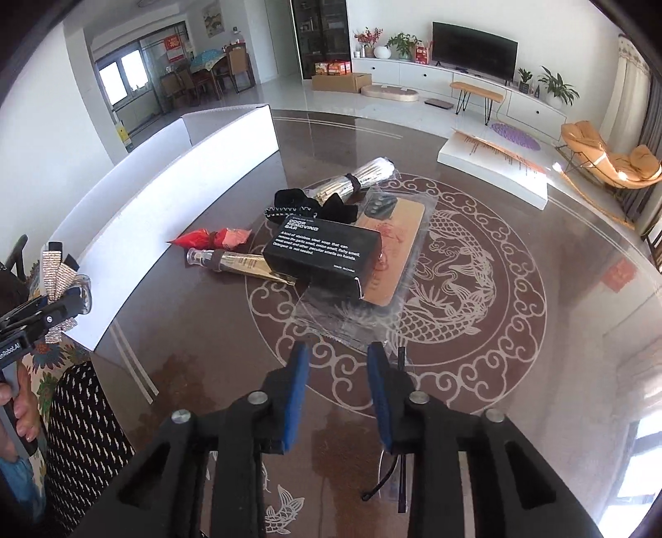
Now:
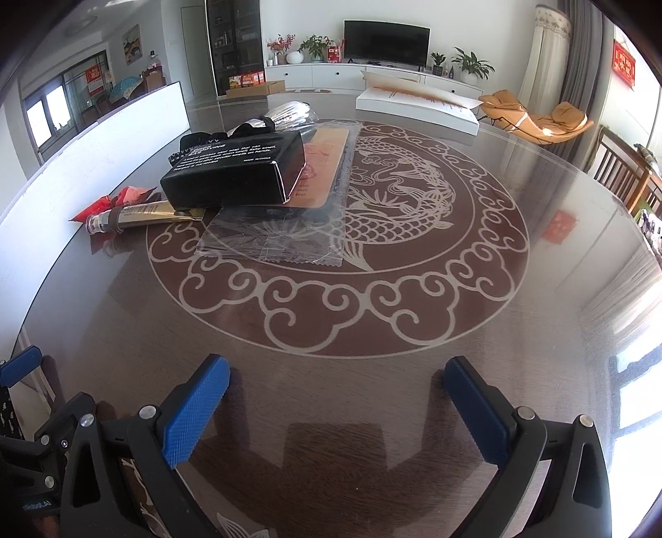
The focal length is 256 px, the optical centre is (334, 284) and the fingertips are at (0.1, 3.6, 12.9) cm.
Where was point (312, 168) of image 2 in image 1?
[386, 258]
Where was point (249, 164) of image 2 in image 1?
[338, 271]
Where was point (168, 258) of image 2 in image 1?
[266, 314]
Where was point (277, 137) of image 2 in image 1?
[361, 233]
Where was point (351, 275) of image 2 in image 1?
[394, 364]
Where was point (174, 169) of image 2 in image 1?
[274, 244]
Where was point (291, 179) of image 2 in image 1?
[368, 276]
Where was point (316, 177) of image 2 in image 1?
[388, 270]
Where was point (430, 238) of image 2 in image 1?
[457, 343]
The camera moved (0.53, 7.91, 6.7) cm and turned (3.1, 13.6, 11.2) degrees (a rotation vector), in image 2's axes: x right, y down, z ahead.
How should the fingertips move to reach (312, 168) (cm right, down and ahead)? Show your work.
In image 1: (386, 258)
Lens distortion: too large to triangulate
Estimated depth ≈ 19.4 cm
Right of the camera ≈ -1.8 cm
Down from the camera ≈ -9.5 cm
From the fingertips = (right, down, depth) - fingertips = (-1.8, -9.5, 19.4) - (0.1, 3.6, 12.9) = (-1.9, -13.1, 6.5) cm
Would the fingertips close on that exact spot? no
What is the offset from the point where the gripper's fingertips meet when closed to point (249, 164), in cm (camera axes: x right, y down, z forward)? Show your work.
In image 1: (338, 271)
Lens distortion: too large to triangulate
Estimated depth ≈ 13.7 cm
Right of the camera ≈ -5.2 cm
Down from the camera ≈ -7.3 cm
From the fingertips = (right, down, depth) - fingertips = (-5.2, -7.3, 13.7) - (0.1, 3.6, 12.9) = (-5.3, -10.9, 0.8) cm
Would the fingertips close on that exact spot? no
